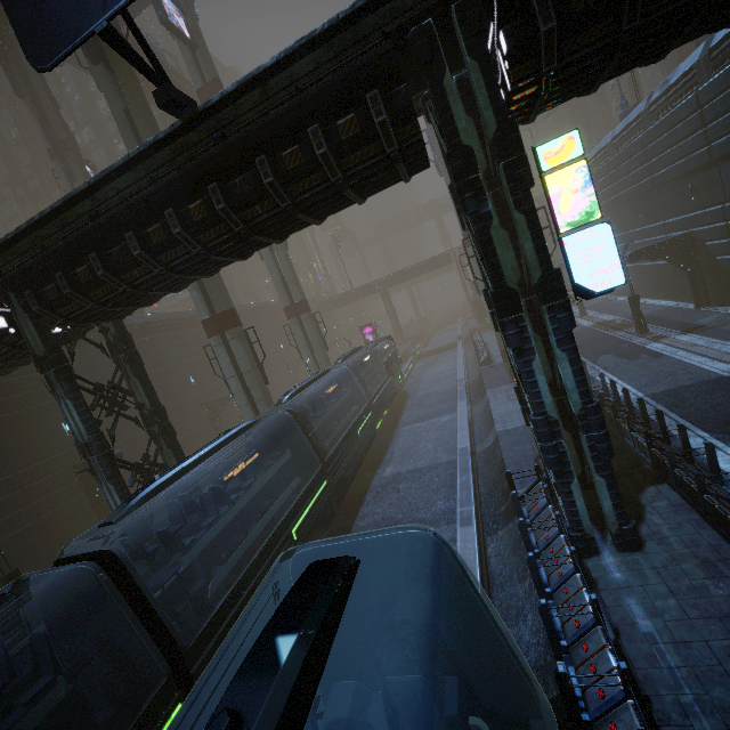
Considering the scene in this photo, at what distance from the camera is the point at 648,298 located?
31250mm

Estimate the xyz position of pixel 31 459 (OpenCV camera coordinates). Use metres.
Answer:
(-19.20, 5.41, 21.00)

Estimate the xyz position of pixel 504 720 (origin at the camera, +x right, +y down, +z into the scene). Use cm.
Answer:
(171, 434, 446)

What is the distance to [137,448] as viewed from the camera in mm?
26891

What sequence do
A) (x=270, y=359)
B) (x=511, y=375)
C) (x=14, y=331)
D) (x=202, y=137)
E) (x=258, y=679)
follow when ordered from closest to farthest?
(x=258, y=679)
(x=202, y=137)
(x=14, y=331)
(x=511, y=375)
(x=270, y=359)

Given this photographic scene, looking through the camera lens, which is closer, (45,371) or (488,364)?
(45,371)

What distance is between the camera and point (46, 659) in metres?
6.00

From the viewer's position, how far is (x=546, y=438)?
8195 mm

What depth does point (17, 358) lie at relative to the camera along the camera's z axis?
12.9 meters

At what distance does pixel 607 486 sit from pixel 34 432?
28.3 m

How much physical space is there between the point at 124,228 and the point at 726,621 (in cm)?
1499

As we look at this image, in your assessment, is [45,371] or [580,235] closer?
[580,235]

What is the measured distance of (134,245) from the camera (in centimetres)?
915

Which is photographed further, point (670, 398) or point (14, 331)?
point (670, 398)

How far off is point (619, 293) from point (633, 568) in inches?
1442

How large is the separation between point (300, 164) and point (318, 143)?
0.65m

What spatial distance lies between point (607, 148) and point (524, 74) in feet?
104

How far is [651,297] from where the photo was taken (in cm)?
3062

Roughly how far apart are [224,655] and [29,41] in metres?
12.5

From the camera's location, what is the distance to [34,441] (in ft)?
70.2

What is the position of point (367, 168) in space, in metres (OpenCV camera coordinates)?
(0.06, -4.42, 8.20)

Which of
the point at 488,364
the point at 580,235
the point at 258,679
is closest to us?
the point at 258,679

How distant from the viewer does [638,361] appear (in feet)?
62.2
